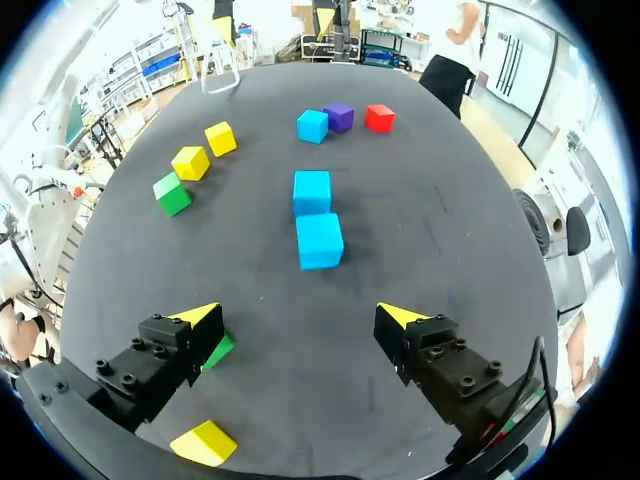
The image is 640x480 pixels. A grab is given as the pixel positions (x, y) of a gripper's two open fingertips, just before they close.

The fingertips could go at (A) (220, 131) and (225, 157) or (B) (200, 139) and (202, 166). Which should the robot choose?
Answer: A

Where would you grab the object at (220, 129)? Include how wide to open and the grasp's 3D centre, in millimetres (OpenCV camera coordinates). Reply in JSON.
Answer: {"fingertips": [[203, 151], [240, 135]], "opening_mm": 53, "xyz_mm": [-109, -117, 244]}

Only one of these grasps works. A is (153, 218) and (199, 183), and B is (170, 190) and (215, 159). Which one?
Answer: A

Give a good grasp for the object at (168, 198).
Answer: [[157, 212], [194, 185]]

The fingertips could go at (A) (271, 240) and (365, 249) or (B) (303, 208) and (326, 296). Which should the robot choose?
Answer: A

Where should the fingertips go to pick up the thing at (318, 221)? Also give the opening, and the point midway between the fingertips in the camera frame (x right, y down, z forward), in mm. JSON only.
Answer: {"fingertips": [[283, 249], [352, 245]], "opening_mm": 54, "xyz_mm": [10, 12, 165]}

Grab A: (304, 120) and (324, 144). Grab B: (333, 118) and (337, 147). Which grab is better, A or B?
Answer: A

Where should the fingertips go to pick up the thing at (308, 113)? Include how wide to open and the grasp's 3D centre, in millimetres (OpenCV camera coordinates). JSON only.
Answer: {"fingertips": [[295, 127], [333, 135]], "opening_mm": 52, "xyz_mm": [10, -129, 248]}

